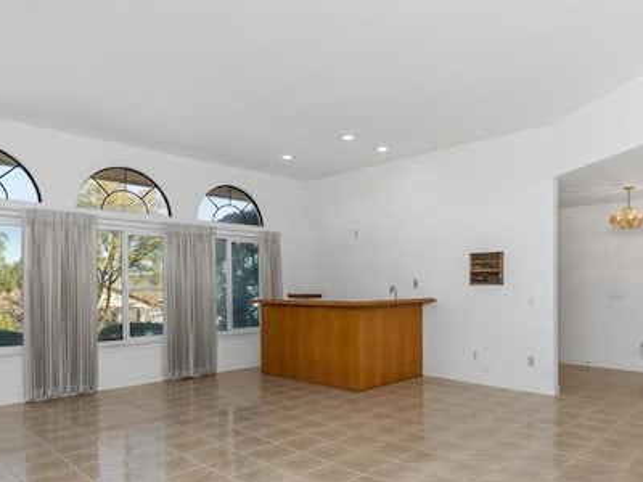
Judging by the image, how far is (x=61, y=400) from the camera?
575 cm

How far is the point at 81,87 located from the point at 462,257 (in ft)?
15.5

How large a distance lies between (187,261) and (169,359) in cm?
138

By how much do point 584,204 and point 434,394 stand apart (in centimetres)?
420

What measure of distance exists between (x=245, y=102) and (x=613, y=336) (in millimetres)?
6285

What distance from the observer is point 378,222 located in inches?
301

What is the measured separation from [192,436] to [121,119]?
11.7 feet

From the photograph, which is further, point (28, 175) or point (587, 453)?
point (28, 175)

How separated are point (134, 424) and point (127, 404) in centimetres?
94

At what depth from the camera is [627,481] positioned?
2969mm

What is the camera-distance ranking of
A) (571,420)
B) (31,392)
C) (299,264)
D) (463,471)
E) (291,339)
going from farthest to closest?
1. (299,264)
2. (291,339)
3. (31,392)
4. (571,420)
5. (463,471)

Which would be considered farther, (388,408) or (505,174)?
(505,174)

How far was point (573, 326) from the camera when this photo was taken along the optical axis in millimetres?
7551

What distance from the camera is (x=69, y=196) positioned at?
6.31 meters

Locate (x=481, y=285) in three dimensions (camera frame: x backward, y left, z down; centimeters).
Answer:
(-620, -210, 58)

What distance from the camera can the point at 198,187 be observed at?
297 inches

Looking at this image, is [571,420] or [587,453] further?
[571,420]

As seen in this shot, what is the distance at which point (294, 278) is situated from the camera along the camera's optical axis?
8.52 meters

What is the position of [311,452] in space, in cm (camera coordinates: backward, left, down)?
(-377, 8, 168)

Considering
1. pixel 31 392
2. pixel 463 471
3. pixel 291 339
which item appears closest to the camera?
pixel 463 471

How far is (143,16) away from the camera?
140 inches

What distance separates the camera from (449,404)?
511cm

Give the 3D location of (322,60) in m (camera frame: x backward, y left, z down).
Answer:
(-4.12, -0.02, -1.46)
